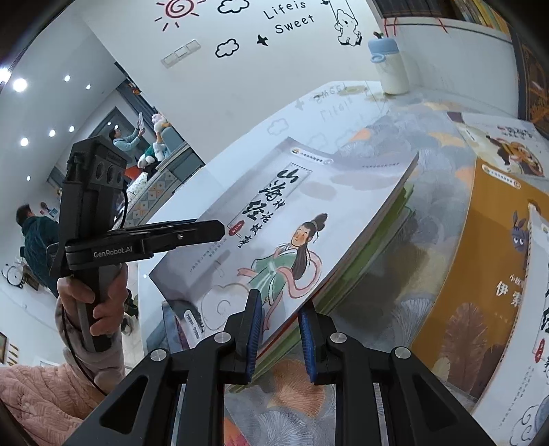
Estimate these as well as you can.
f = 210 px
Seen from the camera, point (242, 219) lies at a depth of 7.7 inches.
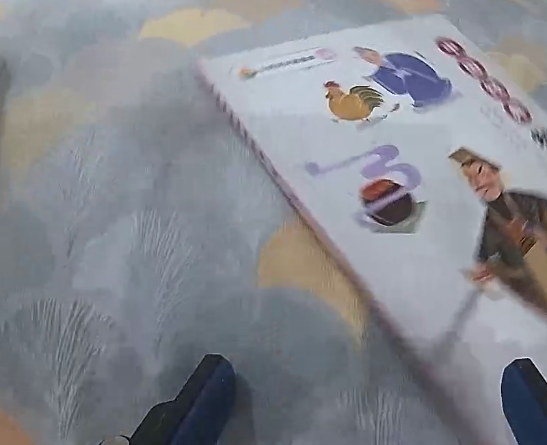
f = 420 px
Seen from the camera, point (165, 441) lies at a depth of 3.0 inches.
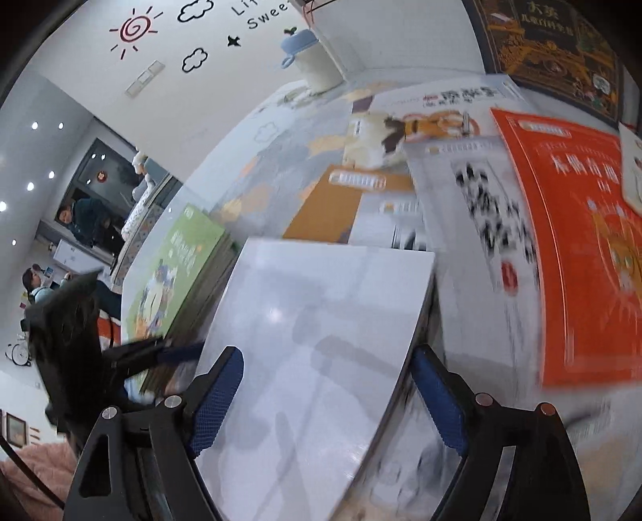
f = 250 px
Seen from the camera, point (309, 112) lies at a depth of 13.2 inches.
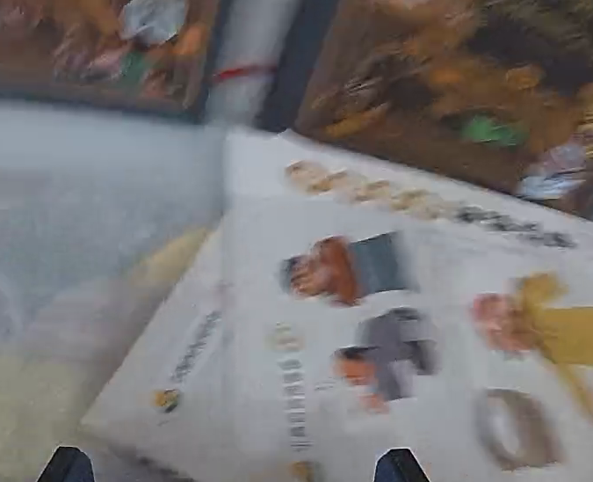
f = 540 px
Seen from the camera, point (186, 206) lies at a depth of 8.1 inches.
